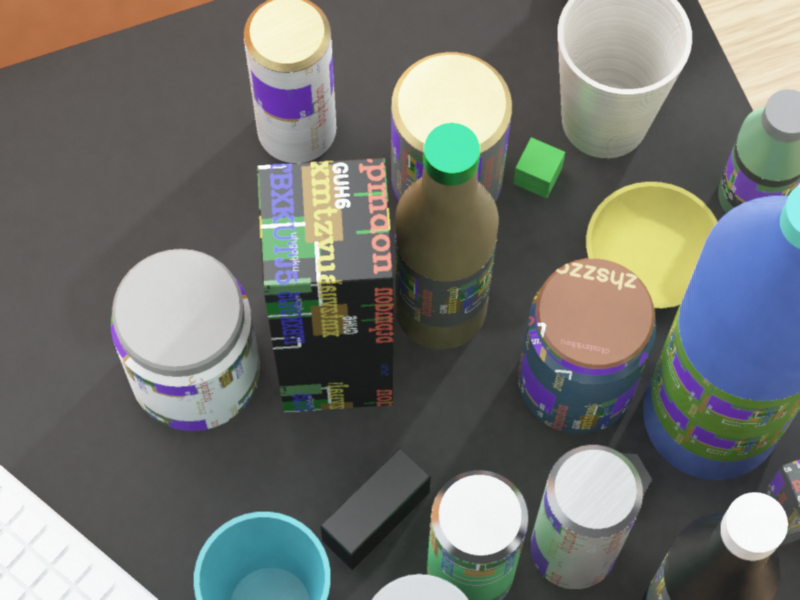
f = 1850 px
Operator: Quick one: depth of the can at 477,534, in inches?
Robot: Approx. 40 inches.
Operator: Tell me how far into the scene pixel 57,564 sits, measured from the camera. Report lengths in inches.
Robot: Approx. 44 inches.
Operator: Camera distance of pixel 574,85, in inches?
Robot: Approx. 46 inches.
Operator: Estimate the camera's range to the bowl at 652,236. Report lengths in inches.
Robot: Approx. 48 inches.
